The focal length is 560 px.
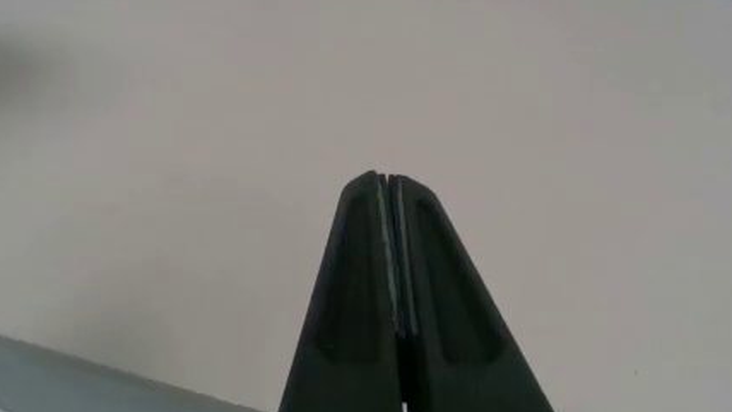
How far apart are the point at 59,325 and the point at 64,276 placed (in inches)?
1.36

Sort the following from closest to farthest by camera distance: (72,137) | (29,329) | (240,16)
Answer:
(29,329)
(72,137)
(240,16)

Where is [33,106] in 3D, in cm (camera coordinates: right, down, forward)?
(-26.7, -7.9, 43.6)

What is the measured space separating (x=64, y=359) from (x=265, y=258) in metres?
0.126

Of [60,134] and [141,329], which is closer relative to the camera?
[141,329]

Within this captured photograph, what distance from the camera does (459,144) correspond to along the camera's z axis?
0.436 m

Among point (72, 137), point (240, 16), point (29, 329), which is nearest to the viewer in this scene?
point (29, 329)

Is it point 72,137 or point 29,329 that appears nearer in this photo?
point 29,329

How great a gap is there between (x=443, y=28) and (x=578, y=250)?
11.04 inches

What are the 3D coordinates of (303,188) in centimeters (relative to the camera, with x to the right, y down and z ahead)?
(-4.4, -1.2, 39.3)

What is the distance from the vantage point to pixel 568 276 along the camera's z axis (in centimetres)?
35.7

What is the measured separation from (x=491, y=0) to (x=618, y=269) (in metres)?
0.350

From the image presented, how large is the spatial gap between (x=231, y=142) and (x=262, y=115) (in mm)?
39

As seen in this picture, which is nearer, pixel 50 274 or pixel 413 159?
pixel 50 274

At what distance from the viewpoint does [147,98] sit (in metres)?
0.451

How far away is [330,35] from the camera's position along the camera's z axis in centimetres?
53.2

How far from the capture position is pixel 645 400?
304 millimetres

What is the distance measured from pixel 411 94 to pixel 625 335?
250 mm

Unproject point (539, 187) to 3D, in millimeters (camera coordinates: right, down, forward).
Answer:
(125, -13, 409)

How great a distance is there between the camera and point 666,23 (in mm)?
591

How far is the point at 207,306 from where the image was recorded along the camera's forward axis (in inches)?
12.80

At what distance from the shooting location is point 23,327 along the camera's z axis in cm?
30.8

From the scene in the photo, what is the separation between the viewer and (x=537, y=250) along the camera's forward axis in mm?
369
